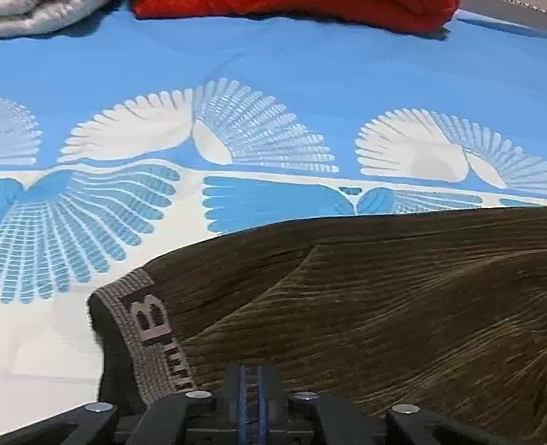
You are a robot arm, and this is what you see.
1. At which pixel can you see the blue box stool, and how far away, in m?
This photo doesn't show any blue box stool.
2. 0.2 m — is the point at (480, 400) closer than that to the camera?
no
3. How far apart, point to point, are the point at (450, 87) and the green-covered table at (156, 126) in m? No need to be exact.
I can't spot any green-covered table.
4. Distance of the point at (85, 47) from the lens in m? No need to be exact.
0.60 m
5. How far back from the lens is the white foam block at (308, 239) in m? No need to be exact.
I can't see the white foam block here.
